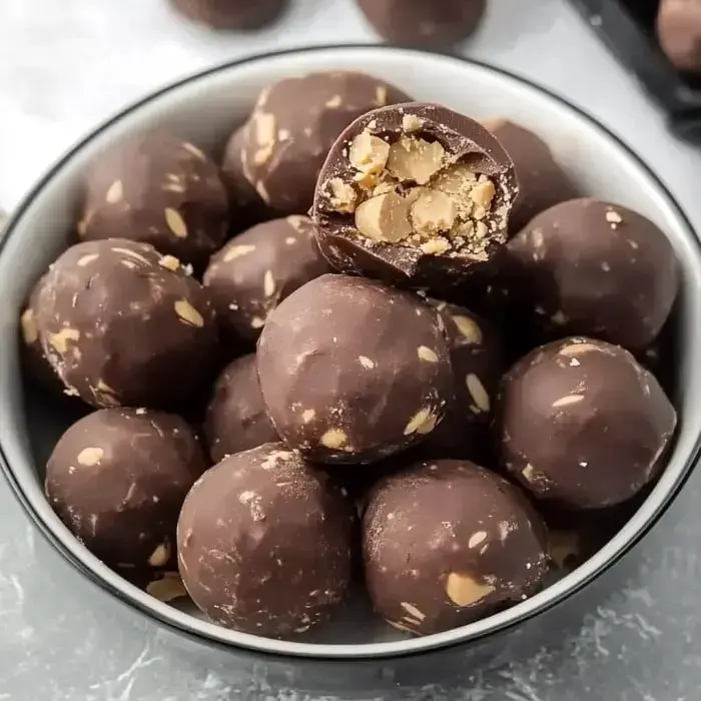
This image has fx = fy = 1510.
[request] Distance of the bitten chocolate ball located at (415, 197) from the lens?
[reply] 25.3 centimetres, roughly.
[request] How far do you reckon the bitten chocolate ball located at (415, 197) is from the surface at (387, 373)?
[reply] It comes to 3.1 centimetres.
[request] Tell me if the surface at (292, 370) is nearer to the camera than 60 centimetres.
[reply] yes
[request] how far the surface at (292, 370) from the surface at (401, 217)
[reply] Roughly 3.2 centimetres.
